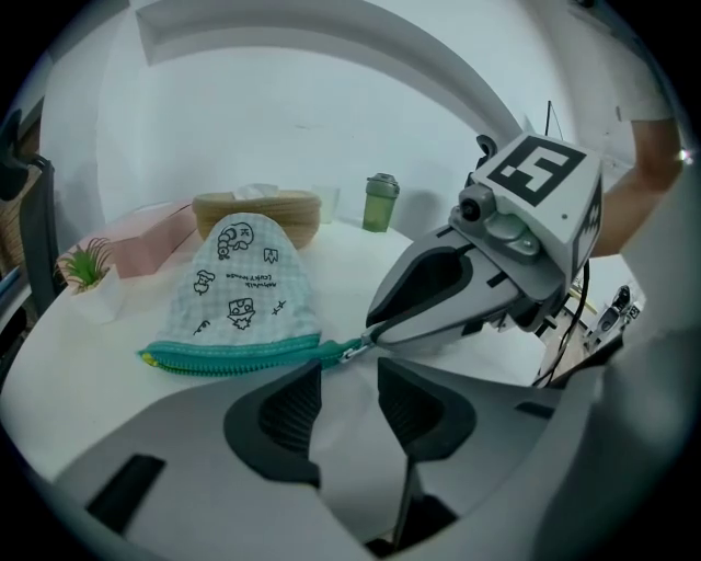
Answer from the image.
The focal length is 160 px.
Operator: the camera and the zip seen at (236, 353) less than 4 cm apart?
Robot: No
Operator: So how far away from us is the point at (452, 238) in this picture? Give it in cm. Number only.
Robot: 12.3
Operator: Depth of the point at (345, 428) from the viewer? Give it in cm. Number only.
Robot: 8.2
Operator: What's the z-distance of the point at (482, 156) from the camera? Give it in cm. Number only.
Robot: 63.5
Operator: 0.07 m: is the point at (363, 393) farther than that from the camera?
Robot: Yes
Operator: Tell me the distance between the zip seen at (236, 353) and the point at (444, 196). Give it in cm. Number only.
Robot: 95.4
